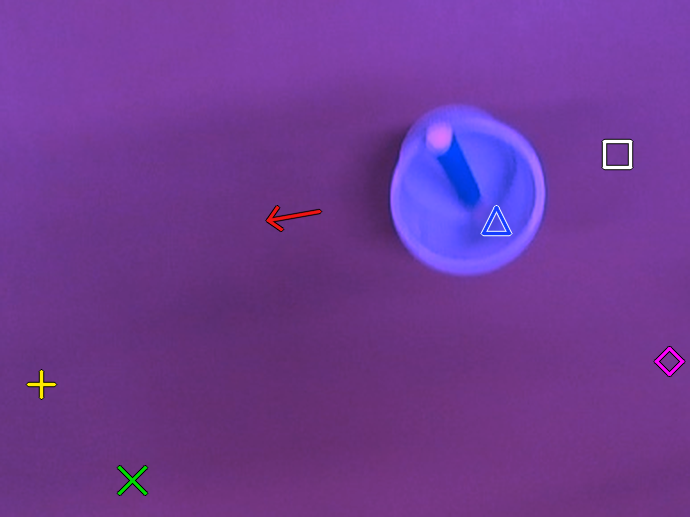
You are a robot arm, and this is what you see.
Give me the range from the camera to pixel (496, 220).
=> 46.6 centimetres.
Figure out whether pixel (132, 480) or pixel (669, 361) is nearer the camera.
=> Pixel (669, 361).
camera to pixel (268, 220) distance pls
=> 52.5 centimetres.
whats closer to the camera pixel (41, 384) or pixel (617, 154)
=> Pixel (617, 154).
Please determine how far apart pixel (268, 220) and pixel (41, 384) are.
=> 25.2 centimetres.
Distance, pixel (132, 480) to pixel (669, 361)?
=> 46.9 centimetres.
